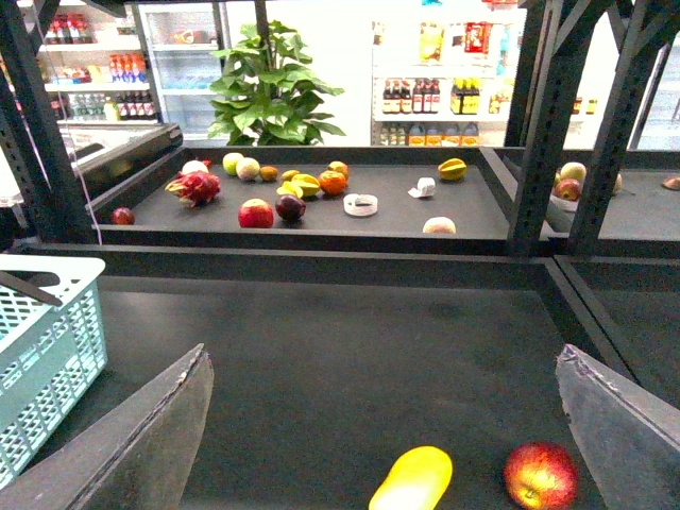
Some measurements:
Query: the depth at the red apple at (542, 474)? Roughly is fine.
Result: Approximately 19 inches
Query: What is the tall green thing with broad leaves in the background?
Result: A leafy plant
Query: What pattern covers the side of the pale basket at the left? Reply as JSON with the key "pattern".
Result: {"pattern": "grid of small holes"}
Query: From the camera, how far is the spot at pixel (472, 324)? Roughly is fine.
Result: Approximately 32 inches
Query: Which one is more distant from the lens: the spot at pixel (269, 143) or the spot at pixel (589, 35)?
Result: The spot at pixel (269, 143)
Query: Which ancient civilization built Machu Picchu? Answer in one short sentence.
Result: The Inca civilization built Machu Picchu.
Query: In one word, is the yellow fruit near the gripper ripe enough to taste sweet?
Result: Unknown
Query: I need the actual distance from the red apple at (542, 474) to the spot at pixel (589, 35), not the on-screen one. Roughly is fine.
Result: Approximately 25 inches
